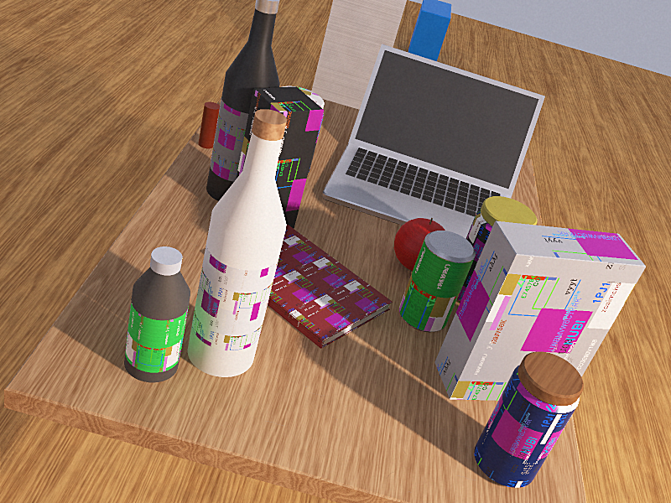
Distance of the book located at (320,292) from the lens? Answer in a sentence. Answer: The book located at (320,292) lies at roughly 98.6 cm from the camera.
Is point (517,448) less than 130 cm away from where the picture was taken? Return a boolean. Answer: true
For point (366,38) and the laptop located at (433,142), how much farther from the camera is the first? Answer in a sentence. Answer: The front-to-back separation from the laptop located at (433,142) back to point (366,38) is 160.7 cm.
